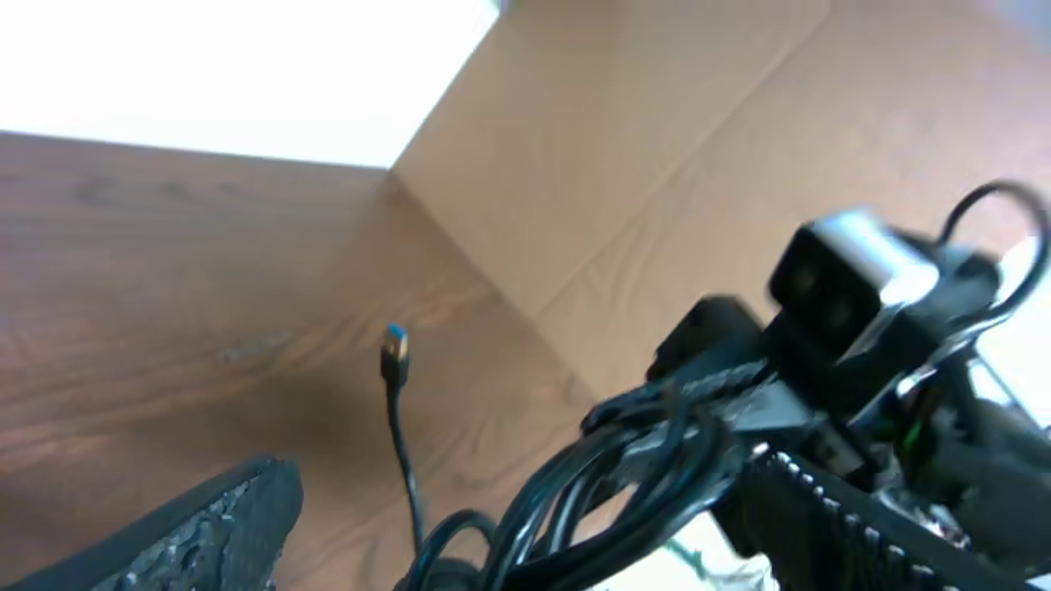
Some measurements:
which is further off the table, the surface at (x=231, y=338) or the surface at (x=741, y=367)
The surface at (x=741, y=367) is higher.
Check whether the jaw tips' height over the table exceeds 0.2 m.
yes
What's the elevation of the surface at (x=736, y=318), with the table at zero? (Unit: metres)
It's 0.37 m up.
